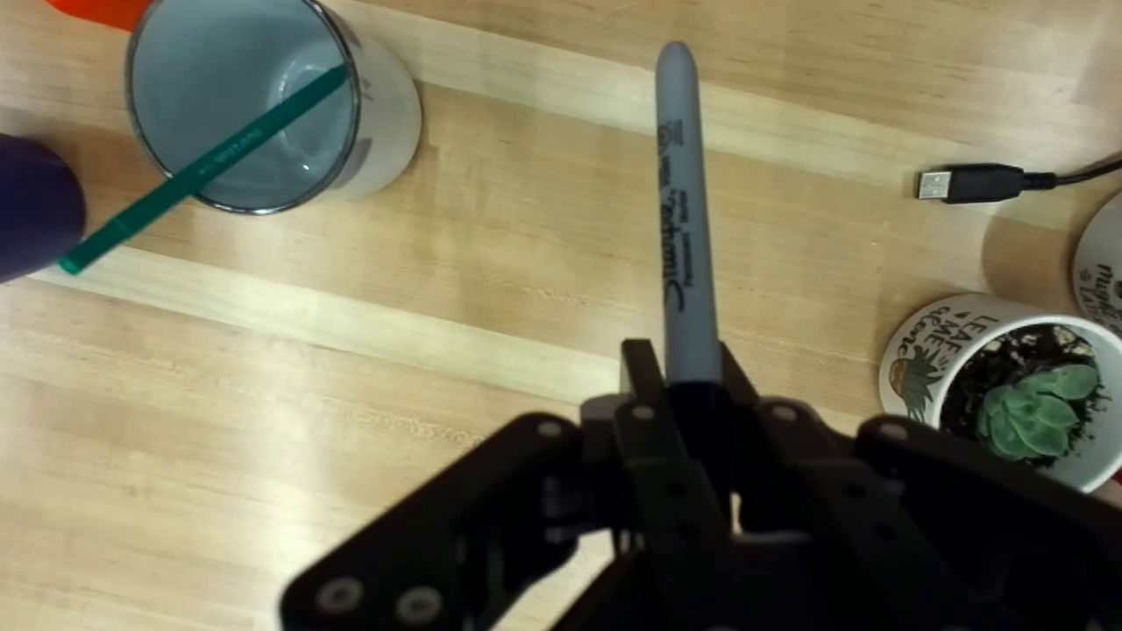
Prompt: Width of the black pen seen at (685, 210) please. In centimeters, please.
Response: My estimate is 1.1 cm.

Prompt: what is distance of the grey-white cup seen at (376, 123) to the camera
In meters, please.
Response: It's 0.220 m away.

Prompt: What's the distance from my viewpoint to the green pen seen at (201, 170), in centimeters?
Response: Its depth is about 20.3 cm.

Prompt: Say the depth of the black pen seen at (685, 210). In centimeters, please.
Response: 15.7 cm.

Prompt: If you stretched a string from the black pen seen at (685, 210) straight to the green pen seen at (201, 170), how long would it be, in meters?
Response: Around 0.153 m, point to point.

